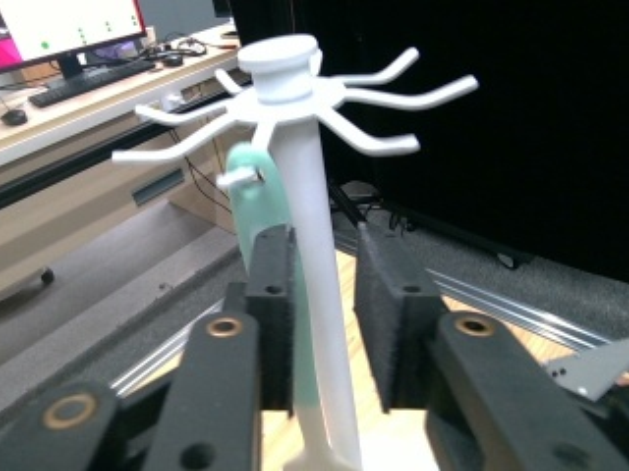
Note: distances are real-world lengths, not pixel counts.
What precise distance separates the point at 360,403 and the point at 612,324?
3.617 feet

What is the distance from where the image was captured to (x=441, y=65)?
1188 millimetres

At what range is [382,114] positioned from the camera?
1.429 m

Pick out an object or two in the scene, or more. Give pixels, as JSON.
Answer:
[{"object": "pole", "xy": [311, 273]}]

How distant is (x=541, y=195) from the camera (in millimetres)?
1222

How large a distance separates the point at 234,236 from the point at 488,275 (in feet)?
3.375

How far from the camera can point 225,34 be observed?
182.7 centimetres

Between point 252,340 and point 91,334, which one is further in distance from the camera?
point 91,334

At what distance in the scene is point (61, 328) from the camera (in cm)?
153.3

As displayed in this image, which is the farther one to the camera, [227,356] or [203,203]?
[203,203]

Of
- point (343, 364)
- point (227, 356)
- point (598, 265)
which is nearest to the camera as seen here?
point (227, 356)

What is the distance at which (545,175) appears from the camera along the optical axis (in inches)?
46.42

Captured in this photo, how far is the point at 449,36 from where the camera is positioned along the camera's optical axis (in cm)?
112.8

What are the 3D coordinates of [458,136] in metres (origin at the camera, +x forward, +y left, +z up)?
(1.282, -0.419, 0.291)

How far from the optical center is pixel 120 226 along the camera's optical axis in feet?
6.792

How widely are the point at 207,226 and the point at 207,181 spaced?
33.3 centimetres

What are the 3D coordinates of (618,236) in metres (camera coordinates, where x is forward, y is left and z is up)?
(1.152, -0.776, -0.003)

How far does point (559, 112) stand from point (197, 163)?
117.9 centimetres
